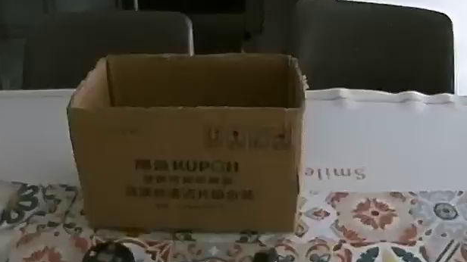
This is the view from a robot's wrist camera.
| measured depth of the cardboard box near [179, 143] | 44 centimetres |
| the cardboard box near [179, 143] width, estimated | 23 centimetres |
